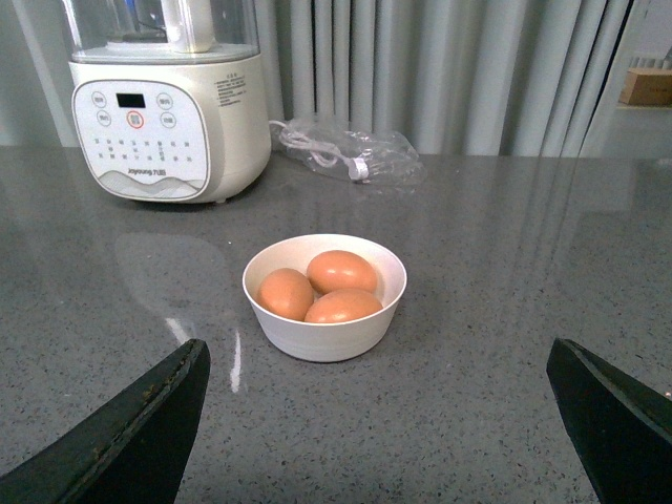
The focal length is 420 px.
distance from camera to the white bowl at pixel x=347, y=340 in mm?
274
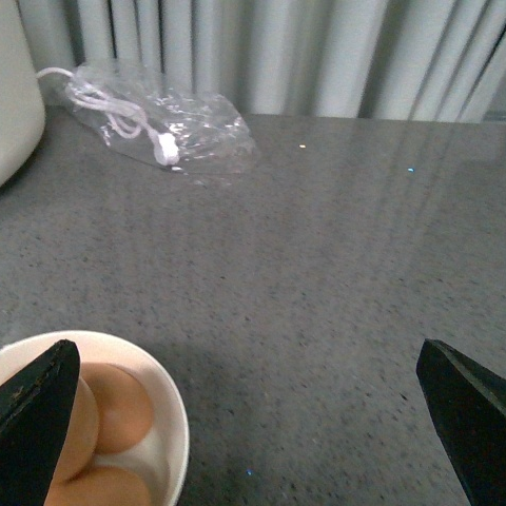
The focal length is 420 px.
distance from camera to the white bowl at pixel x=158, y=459 in mm?
198
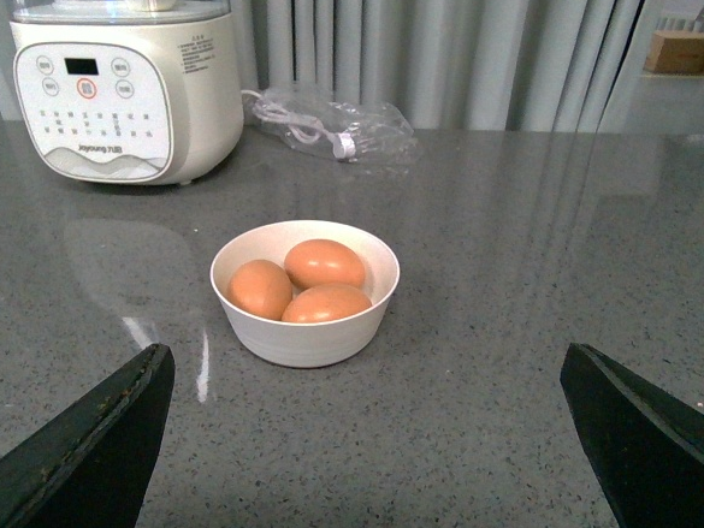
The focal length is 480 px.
distance from camera to the topmost egg in mm?
325
